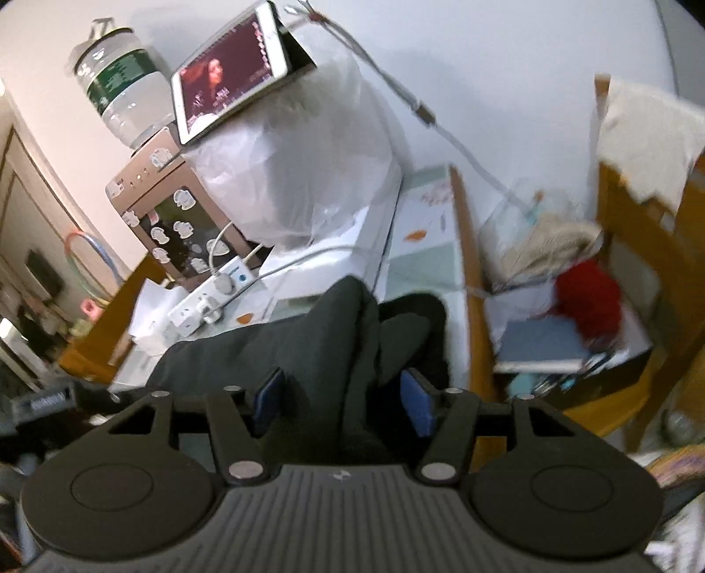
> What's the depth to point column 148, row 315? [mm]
599 mm.
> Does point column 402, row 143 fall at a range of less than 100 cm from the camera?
yep
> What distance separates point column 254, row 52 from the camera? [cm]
It's 27.1 cm away.
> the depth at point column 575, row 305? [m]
Its depth is about 0.474 m.
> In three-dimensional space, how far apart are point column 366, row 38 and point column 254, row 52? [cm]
It's about 33.9 cm.
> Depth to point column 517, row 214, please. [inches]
Close to 23.8 in.
